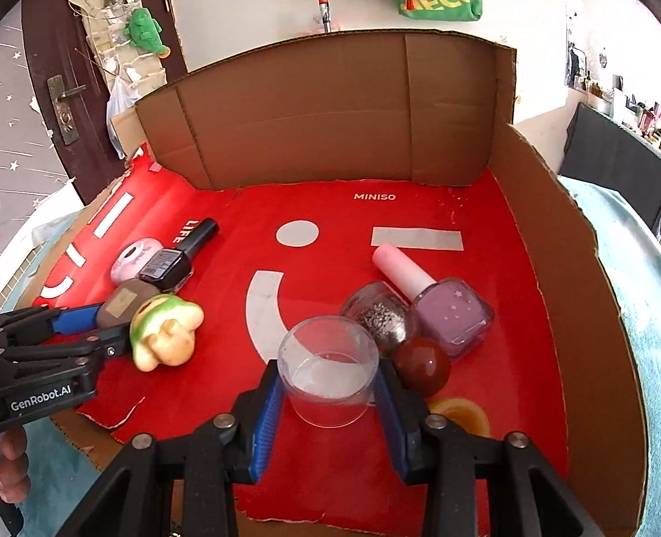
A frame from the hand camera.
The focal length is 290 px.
Next, the distance between the point at <415, 441> and the point at <129, 114>.
(a) 36.7 centimetres
(b) 19.8 centimetres
(a)
Work out which of the point at <497, 399> and the point at <129, 114> is closer to the camera.
(a) the point at <497, 399>
(b) the point at <129, 114>
(a)
Can you tell me whether the point at <436, 409> or the point at <344, 280> is closer to the camera?
(a) the point at <436, 409>
(b) the point at <344, 280>
(a)
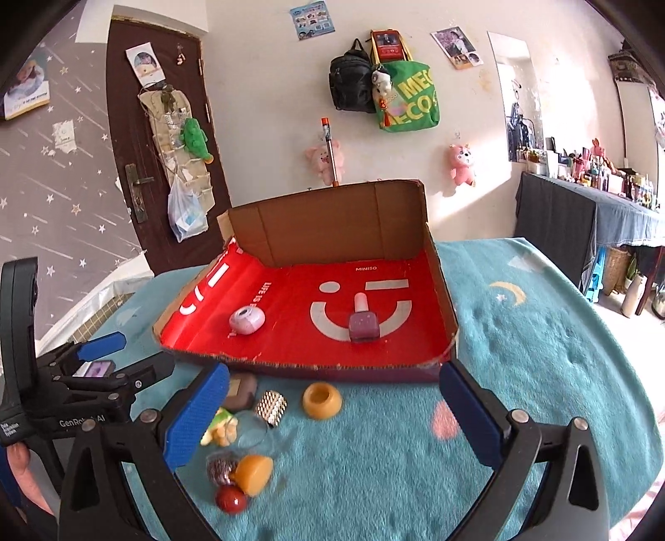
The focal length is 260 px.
Next, the distance between the point at <295, 77> and the point at <165, 379>.
(a) 150.7 centimetres
(b) 315.6 centimetres
(a)
Can you tell me whether the point at <538, 243> or the point at <165, 379> is closer to the camera?
(a) the point at <165, 379>
(b) the point at <538, 243>
(a)
